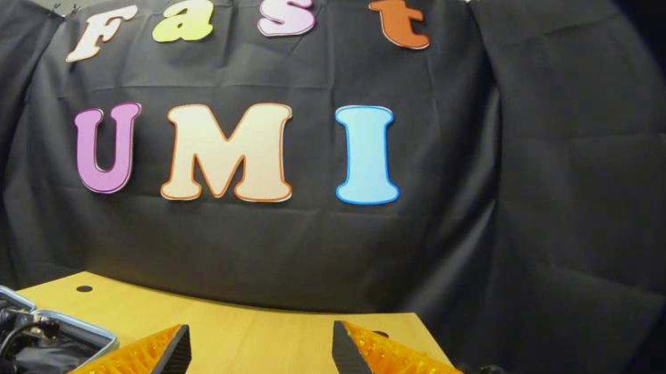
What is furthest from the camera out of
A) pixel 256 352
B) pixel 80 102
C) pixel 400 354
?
pixel 80 102

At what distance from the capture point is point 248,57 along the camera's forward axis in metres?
0.78

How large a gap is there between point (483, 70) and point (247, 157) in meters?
0.91

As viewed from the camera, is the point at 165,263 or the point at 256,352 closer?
the point at 256,352

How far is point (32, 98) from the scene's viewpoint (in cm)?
61.9

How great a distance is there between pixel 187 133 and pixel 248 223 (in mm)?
345

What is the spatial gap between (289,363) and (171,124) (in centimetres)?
77.3

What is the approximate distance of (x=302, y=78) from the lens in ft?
2.60

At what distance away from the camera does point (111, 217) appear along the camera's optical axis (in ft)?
2.21

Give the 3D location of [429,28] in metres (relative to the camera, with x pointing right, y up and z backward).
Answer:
(0.401, 0.659, -0.865)

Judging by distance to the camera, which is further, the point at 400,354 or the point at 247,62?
the point at 247,62

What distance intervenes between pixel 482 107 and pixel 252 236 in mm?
902

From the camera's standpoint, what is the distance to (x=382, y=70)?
826 millimetres

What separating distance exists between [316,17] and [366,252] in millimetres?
873

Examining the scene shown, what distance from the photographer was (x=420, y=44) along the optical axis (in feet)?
2.79

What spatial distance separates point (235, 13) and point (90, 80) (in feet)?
1.95

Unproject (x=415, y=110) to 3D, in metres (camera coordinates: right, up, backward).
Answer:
(0.264, 0.265, -0.829)

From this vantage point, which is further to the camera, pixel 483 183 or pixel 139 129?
pixel 483 183

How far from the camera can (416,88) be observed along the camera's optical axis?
836mm

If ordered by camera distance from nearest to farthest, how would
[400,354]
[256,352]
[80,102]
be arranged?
[400,354] → [256,352] → [80,102]

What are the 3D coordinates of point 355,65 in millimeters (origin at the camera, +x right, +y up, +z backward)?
(89, 426, -816)

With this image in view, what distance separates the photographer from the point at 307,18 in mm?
815

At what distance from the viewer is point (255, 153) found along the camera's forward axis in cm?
75.5
